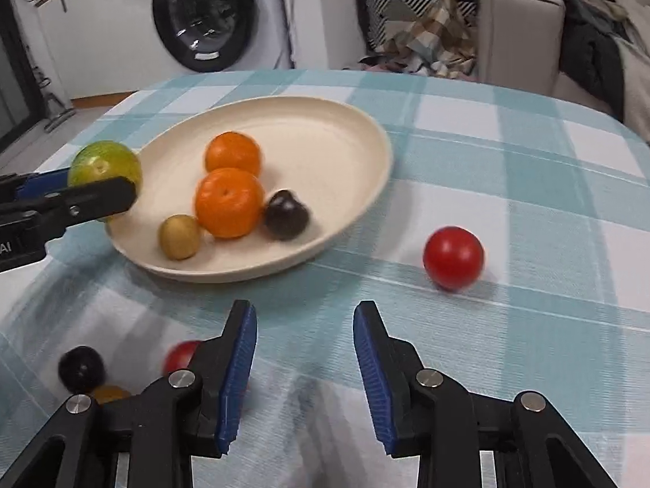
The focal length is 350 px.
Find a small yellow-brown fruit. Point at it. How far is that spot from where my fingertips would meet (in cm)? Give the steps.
Where the fingertips would meet: at (305, 321), depth: about 12.9 cm
Small yellow-brown fruit: at (180, 236), depth: about 19.3 cm
Forward = object depth - fingertip depth = 19.3 - 12.9 = 6.4 cm
Right of the fingertips: about -7.1 cm
Down from the fingertips: about -3.0 cm
Distance = sqrt(forward^2 + right^2 + down^2) = sqrt(6.4^2 + (-7.1)^2 + (-3.0)^2) = 10.0 cm
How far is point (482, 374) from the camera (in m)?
0.135
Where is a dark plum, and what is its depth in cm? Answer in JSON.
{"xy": [81, 368], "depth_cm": 13.5}
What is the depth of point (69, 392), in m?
0.146
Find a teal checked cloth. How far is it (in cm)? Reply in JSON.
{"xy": [546, 232], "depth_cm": 18.7}
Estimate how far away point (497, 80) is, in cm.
83.8
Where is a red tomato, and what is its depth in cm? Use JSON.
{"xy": [452, 258], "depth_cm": 15.7}
